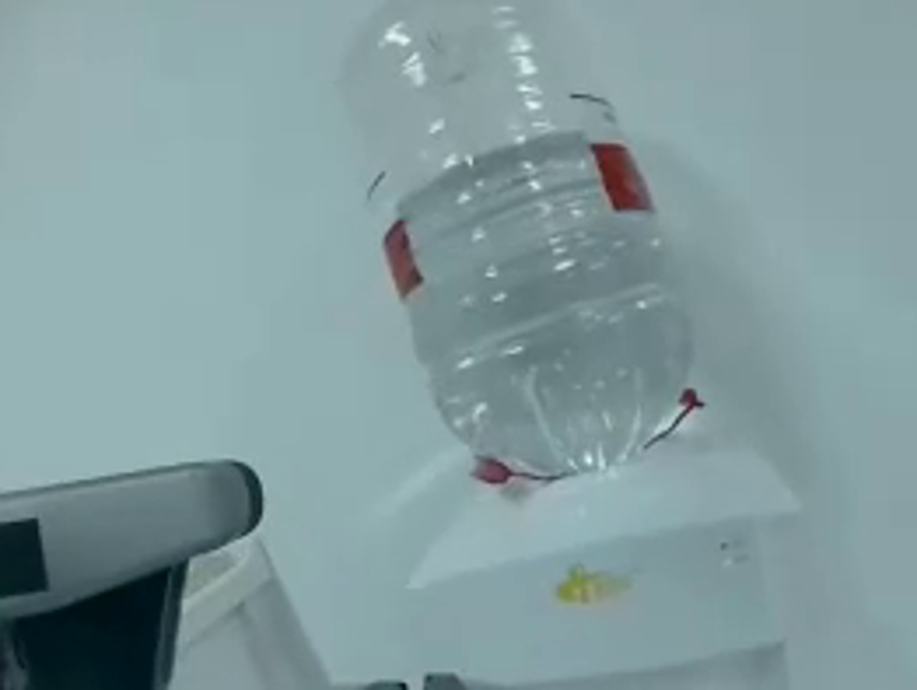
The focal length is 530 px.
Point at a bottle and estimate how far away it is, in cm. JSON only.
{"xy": [526, 250], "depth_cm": 39.4}
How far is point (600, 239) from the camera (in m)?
0.387
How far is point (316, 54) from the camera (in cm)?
68.2
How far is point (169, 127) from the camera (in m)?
0.782
